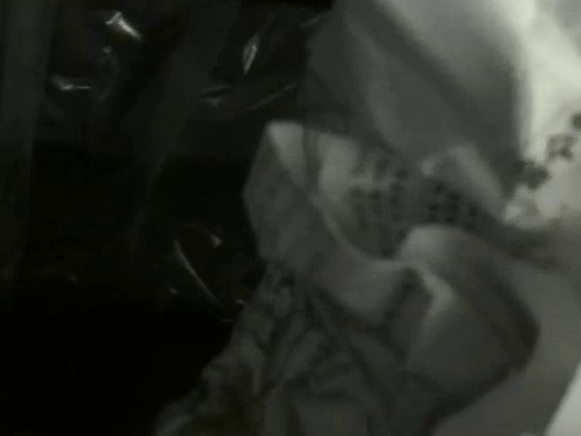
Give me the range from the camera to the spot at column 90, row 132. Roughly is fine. 45 cm, roughly.
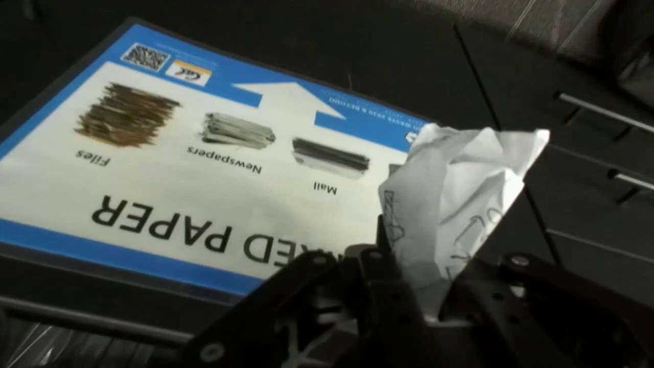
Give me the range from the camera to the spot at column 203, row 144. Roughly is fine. 24 cm, roughly.
